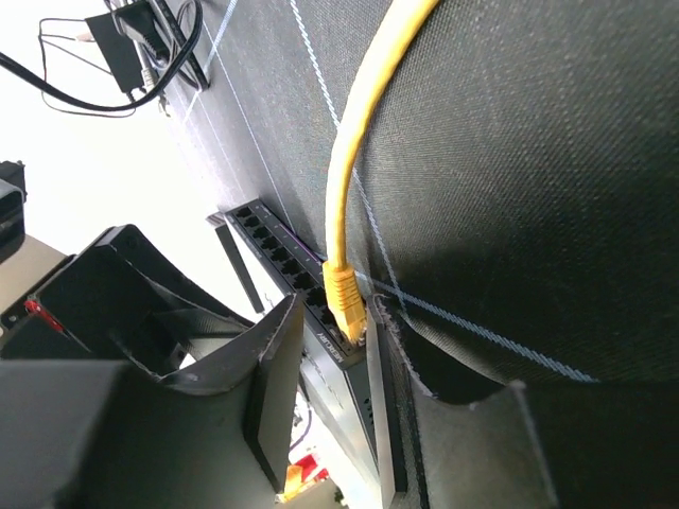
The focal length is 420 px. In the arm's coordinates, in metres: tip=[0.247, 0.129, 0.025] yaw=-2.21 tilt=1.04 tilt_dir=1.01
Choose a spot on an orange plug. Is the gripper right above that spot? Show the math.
Orange plug: pixel (345, 300)
Going straight down, the gripper lands at: (338, 301)
Offset right in the image ≈ 0.001 m
Offset up in the image ≈ 0.002 m
Image right, in the arm's axes = (cos(yaw), sin(yaw)) = (cos(-2.21), sin(-2.21)) = (-0.597, -0.803)
Image up, in the arm's axes = (-sin(yaw), cos(yaw)) = (0.803, -0.597)
Move = offset right × image right + offset up × image up = 0.001 × (-0.597, -0.803) + 0.002 × (0.803, -0.597) = (0.001, -0.002) m
Target = tip + move = (0.247, 0.129) + (0.001, -0.002) = (0.248, 0.127) m
Distance to move = √(0.001² + (-0.002)²) = 0.002 m
Lined up (within 0.02 m)? 0.002 < 0.02, so yes
